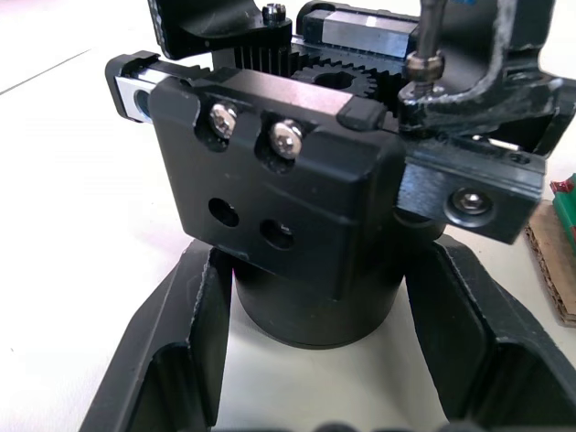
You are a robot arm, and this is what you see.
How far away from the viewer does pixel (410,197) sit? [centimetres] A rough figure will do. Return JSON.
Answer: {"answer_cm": 6}
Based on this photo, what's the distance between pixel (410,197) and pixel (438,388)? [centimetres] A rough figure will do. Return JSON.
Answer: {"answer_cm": 4}
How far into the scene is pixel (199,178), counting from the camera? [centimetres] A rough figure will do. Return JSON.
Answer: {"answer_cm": 6}
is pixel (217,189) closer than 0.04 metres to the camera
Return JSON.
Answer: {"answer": false}
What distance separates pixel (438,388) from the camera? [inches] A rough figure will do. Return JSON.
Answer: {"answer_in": 3}
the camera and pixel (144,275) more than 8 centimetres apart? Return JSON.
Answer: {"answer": true}
